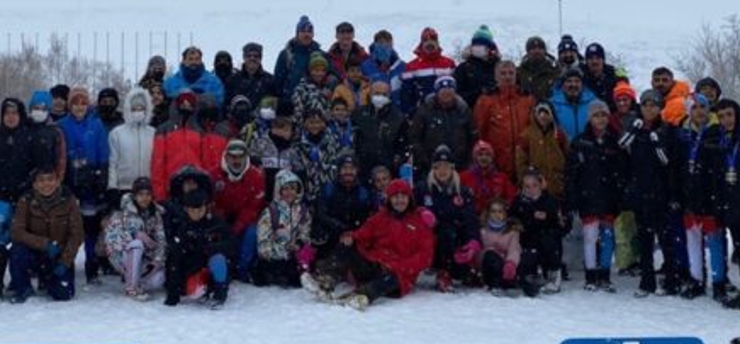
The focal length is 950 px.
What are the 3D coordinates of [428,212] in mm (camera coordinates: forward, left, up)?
(8051, -488, -340)

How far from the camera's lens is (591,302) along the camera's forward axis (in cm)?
801

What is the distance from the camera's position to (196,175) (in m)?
8.00

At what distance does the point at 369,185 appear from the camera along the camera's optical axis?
28.5 ft

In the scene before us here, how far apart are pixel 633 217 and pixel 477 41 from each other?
2405mm

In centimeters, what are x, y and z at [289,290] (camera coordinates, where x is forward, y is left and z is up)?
(816, 69, -102)

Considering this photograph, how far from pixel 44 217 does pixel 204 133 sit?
1.67 meters

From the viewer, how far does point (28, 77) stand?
49620mm

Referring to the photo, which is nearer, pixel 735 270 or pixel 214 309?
pixel 214 309

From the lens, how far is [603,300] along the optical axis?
8.09m

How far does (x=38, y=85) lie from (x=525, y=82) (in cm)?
4516

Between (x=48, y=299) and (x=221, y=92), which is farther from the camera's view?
(x=221, y=92)

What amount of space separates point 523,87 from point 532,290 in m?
2.31

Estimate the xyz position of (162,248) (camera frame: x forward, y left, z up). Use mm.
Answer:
(8055, 1779, -654)

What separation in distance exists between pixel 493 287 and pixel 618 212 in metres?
1.33

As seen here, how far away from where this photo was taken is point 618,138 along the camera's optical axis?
27.9 feet

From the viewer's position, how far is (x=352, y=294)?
25.6ft

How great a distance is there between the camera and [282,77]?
32.5ft

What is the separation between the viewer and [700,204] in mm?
7974

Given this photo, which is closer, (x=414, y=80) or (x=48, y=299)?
(x=48, y=299)

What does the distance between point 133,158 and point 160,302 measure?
1.48m
